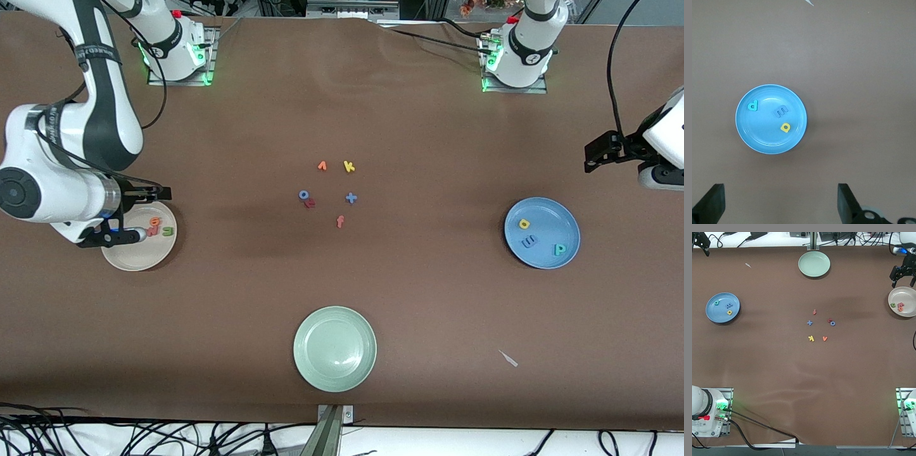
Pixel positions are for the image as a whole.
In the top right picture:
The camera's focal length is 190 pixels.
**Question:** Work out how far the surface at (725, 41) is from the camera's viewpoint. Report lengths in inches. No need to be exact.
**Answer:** 20

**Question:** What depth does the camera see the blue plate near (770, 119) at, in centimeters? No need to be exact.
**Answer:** 55

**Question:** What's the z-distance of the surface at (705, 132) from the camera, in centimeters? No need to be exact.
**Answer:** 54

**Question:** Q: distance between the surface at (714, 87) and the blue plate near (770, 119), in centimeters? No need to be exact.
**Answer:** 18

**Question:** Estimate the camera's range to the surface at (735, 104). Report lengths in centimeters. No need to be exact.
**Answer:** 54

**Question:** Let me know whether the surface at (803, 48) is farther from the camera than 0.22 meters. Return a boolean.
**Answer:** true

